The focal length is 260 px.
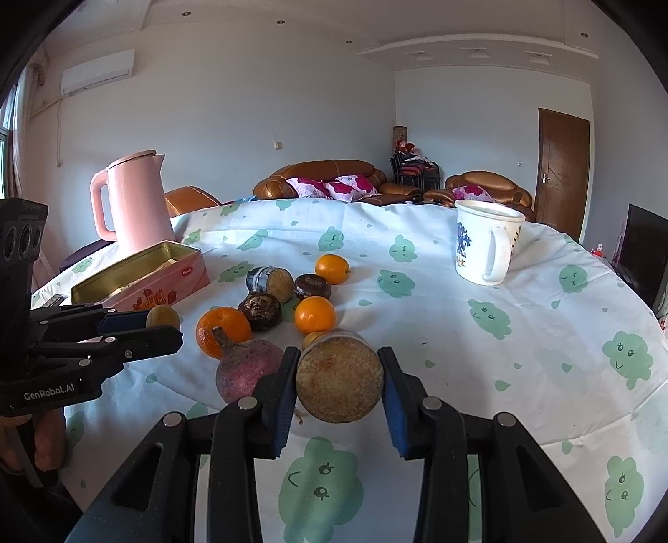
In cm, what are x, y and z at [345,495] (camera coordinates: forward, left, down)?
(10.0, -0.4, 10.7)

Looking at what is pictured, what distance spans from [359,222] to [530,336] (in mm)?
320

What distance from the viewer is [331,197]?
2562 mm

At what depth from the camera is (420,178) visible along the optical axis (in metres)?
3.556

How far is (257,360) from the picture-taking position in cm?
13.7

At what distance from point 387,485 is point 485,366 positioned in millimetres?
124

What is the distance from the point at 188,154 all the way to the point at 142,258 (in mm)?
2412

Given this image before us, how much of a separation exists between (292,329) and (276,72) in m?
3.376

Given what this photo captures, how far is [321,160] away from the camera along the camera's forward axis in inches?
124.77

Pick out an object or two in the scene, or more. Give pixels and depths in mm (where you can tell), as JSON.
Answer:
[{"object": "pink kettle", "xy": [134, 201], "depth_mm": 366}, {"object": "big orange", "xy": [228, 328]}]

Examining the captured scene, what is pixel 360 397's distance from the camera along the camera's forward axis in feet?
0.310

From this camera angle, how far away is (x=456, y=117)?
3172 mm

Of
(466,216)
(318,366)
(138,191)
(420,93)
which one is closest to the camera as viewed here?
(318,366)

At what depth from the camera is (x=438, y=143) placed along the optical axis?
11.795ft

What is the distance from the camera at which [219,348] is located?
0.587ft

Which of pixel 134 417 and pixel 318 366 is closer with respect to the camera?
pixel 318 366

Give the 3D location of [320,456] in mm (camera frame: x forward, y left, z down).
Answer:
(124, 10, 96)

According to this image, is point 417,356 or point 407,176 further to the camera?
point 407,176
